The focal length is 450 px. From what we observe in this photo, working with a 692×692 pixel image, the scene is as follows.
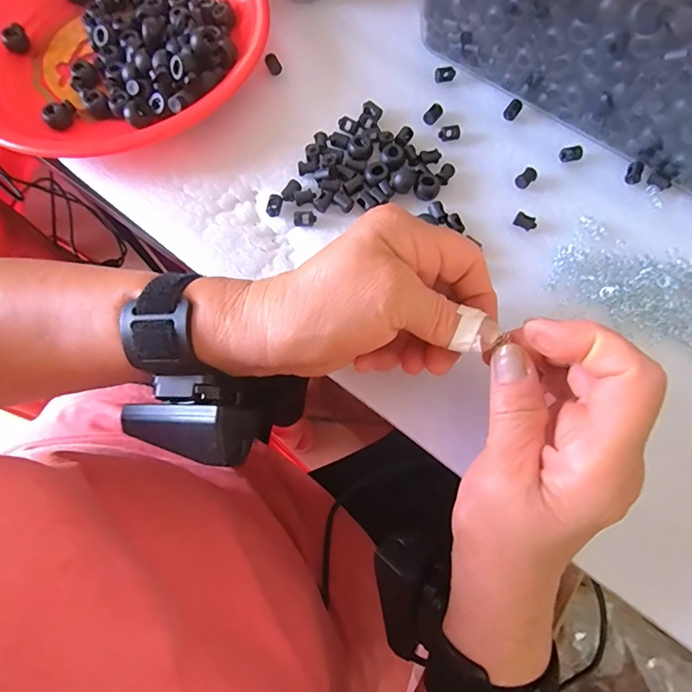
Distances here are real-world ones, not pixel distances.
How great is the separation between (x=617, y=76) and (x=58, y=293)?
344 mm

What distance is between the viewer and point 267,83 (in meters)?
0.345

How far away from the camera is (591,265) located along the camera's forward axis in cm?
29.4

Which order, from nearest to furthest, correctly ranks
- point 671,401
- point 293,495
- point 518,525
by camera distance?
point 518,525 < point 671,401 < point 293,495

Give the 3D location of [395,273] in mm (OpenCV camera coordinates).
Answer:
(21, -31, 193)

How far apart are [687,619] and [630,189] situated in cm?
26.4

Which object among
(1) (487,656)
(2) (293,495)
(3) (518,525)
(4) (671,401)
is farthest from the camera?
(2) (293,495)

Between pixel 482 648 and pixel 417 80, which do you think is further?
pixel 417 80

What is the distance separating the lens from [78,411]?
42.1 centimetres

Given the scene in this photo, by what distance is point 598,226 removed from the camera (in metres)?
0.303

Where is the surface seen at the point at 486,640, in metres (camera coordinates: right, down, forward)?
(0.065, 0.135, 0.208)

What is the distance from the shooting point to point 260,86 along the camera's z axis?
0.344 metres

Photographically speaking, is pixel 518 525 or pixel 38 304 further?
pixel 38 304

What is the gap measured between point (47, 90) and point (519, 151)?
0.357 m

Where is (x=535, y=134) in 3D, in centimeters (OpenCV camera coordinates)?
(14.0, -15.6, 33.3)

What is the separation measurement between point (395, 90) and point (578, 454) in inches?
11.50

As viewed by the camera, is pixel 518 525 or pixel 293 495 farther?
pixel 293 495

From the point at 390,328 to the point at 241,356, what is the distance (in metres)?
0.072

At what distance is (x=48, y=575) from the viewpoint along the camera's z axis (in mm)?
190

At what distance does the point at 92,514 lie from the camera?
0.233 meters

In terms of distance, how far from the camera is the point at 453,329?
0.699 ft

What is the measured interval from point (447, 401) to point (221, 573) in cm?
16.1

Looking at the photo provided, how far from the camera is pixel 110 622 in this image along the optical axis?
0.194 m
